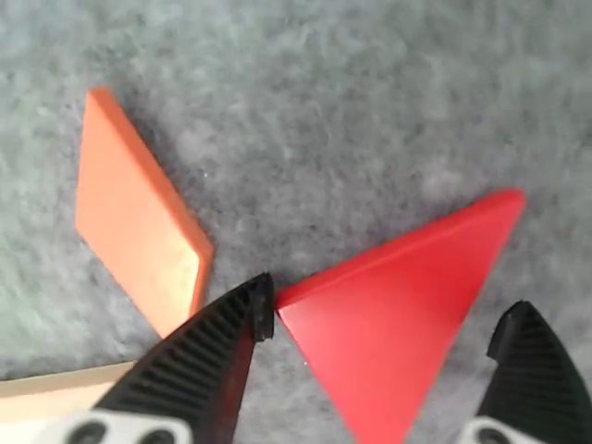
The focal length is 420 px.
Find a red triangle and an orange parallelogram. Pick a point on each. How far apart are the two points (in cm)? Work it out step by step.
Red triangle: at (407, 277), depth ≈ 11.2 cm
Orange parallelogram: at (138, 222), depth ≈ 10.5 cm
Offset in the image plane ≈ 7.1 cm
Depth offset = 11.2 - 10.5 = 0.7 cm
Straight-line distance = sqrt(offset in the image plane^2 + depth offset^2) = sqrt(7.1^2 + 0.7^2) = 7.1 cm
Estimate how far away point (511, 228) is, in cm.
10.4
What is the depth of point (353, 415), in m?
0.13
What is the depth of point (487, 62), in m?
0.10
